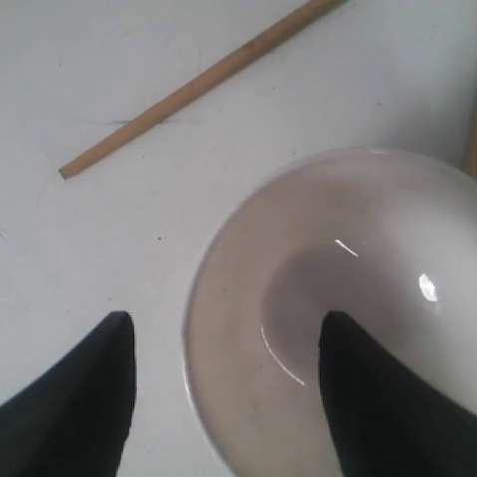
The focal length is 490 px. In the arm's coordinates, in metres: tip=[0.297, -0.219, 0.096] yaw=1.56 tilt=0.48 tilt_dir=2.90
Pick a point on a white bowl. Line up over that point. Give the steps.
White bowl: at (390, 238)
Spot straight below the gripper: (212, 327)
Offset right in the image ≈ 0.065 m
Offset up in the image ≈ 0.030 m
Image right, in the arm's axes = (cos(yaw), sin(yaw)) = (cos(1.56), sin(1.56)) = (0.011, 1.000)
Image up, in the arm's axes = (-sin(yaw), cos(yaw)) = (-1.000, 0.011)
Move = offset right × image right + offset up × image up = 0.065 × (0.011, 1.000) + 0.030 × (-1.000, 0.011) = (-0.029, 0.065) m
Target = tip + move = (0.297, -0.219) + (-0.029, 0.065) = (0.268, -0.154) m
Distance to move = √((-0.029)² + 0.065²) = 0.071 m
Lined up already (within 0.02 m)? 0.071 ≥ 0.02, so no
